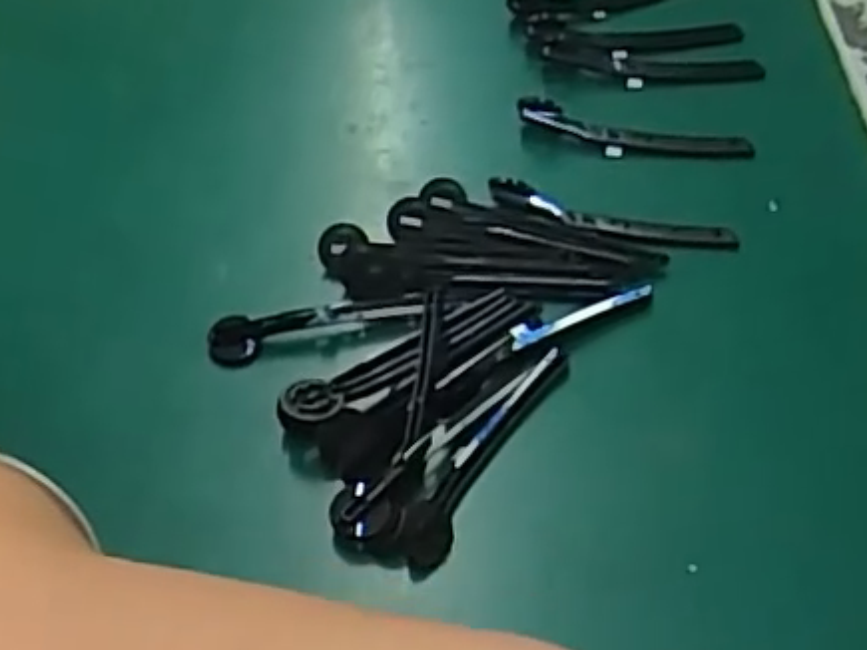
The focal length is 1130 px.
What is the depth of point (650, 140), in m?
0.345
